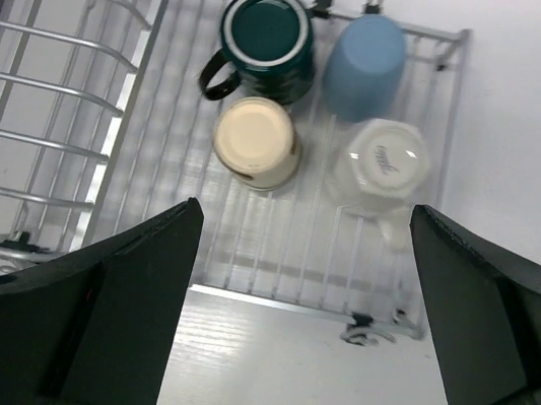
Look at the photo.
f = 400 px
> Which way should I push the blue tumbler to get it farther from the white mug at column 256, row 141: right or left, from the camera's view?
right
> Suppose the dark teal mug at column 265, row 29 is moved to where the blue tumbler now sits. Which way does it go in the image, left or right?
right
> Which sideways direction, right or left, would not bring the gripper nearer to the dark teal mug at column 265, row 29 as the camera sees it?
right
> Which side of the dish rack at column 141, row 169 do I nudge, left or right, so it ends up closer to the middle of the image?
left
